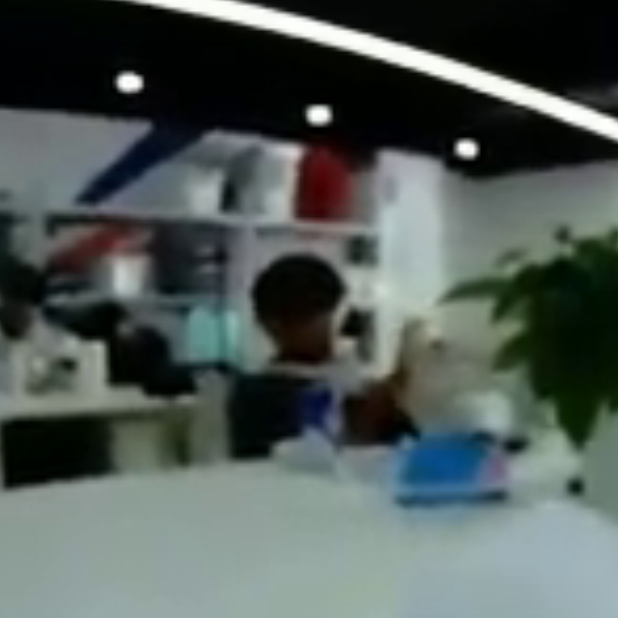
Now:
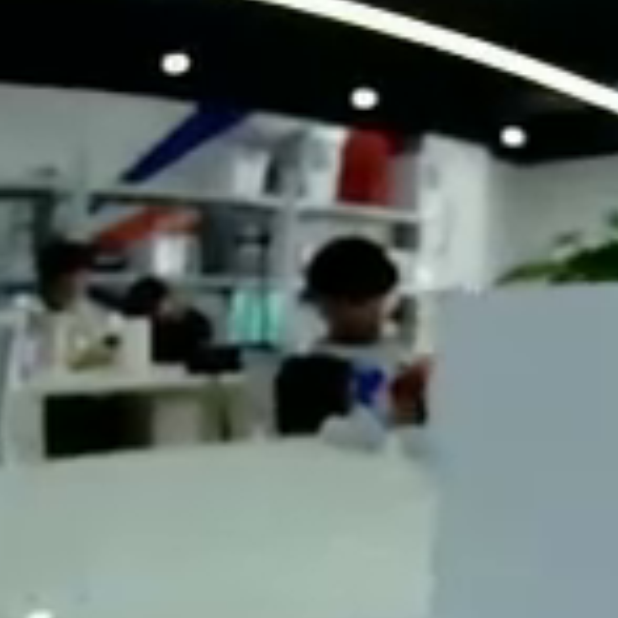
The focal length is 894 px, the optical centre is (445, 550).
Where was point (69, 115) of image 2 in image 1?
[25, 136]
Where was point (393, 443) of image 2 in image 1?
[344, 465]
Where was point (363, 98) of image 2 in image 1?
[317, 115]
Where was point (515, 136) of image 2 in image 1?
[468, 149]
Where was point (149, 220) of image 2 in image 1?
[106, 241]
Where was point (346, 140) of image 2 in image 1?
[302, 157]
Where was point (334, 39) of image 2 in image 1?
[287, 56]
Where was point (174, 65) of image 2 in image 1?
[128, 84]
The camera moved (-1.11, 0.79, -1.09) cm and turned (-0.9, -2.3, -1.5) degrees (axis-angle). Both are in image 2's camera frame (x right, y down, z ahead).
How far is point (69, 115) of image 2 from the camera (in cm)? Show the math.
Match in image 1: (25, 136)
Lens distortion: too large to triangulate
Depth ~ 456.5 cm
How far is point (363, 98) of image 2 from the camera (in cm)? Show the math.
Match in image 1: (317, 115)
Lens distortion: too large to triangulate
Depth ~ 572.3 cm
